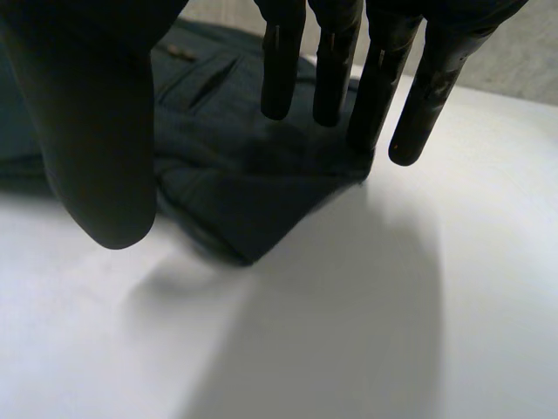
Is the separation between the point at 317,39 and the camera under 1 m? Yep.
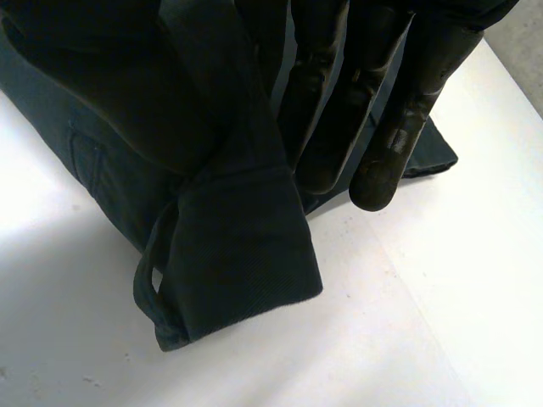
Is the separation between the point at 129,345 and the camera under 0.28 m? Yep.
